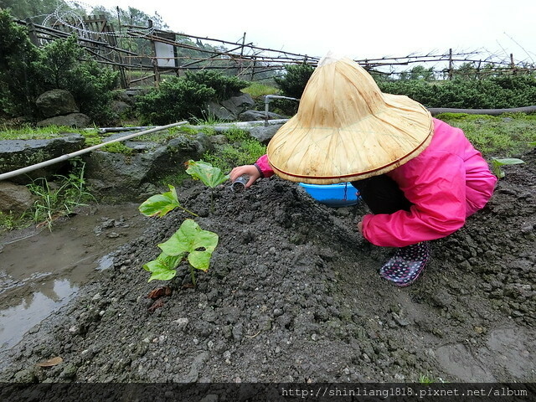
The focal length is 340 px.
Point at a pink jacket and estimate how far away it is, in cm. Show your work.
Location: (431, 191)
Edge pixels: (363, 221), (487, 166)
Span in the image = √((487 - 363)² + (221 - 166)²) = 136 px
Real span ≈ 33.5 cm
Depth = focal length · real span / span in the image = 340 · 33.5 / 136 = 83.8 cm
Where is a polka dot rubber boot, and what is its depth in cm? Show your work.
Location: (406, 264)
Edge pixels: (386, 279), (429, 245)
Span in the image = √((429 - 386)² + (279 - 245)²) = 55 px
Real span ≈ 15.3 cm
Depth = focal length · real span / span in the image = 340 · 15.3 / 55 = 94.6 cm
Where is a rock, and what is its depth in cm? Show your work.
Location: (140, 168)
Edge pixels: (90, 185), (212, 145)
Span in the image = √((212 - 90)² + (185 - 145)²) = 128 px
Real span ≈ 58.7 cm
Depth = focal length · real span / span in the image = 340 · 58.7 / 128 = 155.9 cm
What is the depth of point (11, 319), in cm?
89.1
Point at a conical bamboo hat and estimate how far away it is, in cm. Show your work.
Location: (347, 128)
Edge pixels: (269, 145), (428, 111)
Span in the image = √((428 - 269)² + (145 - 111)²) = 163 px
Real span ≈ 36.5 cm
Depth = focal length · real span / span in the image = 340 · 36.5 / 163 = 76.1 cm
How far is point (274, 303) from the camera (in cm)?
76.9
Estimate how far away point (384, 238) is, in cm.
89.6
